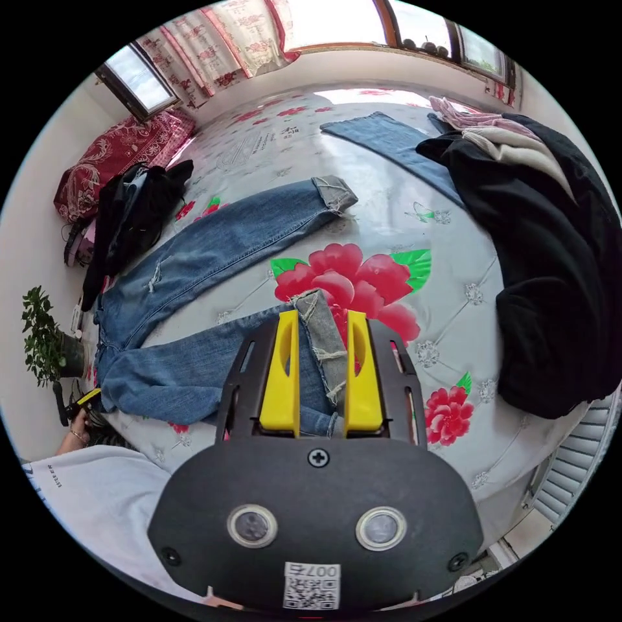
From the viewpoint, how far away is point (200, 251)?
1.096ft

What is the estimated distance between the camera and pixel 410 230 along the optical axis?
0.815 ft

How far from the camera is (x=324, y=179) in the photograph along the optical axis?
287 millimetres

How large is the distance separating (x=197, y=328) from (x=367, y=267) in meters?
0.302

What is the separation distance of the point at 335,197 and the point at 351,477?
342 mm

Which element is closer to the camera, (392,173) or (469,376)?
(469,376)

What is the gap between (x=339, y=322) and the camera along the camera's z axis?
0.237 meters

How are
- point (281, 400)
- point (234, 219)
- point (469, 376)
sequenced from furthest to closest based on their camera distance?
1. point (234, 219)
2. point (469, 376)
3. point (281, 400)

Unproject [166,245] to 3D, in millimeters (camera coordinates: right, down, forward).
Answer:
(-401, -201, 381)

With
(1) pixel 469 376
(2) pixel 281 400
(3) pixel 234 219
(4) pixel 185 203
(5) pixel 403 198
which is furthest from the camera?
(4) pixel 185 203

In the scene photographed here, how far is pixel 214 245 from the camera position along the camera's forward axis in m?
0.328

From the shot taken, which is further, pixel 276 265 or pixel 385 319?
pixel 276 265

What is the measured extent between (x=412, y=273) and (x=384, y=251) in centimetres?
5.2

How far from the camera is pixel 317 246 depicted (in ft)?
0.904

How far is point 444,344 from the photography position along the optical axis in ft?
0.656

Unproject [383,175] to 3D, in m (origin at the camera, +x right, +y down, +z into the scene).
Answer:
(0.148, -0.298, 0.291)

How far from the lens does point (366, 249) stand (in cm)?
25.6

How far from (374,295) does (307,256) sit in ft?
0.391

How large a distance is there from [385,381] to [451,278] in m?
0.241

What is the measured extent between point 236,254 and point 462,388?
0.417 m

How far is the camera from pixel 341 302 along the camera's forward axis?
24.4 cm

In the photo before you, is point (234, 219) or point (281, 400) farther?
point (234, 219)

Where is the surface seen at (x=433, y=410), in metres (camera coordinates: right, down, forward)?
(0.154, 0.116, 0.184)
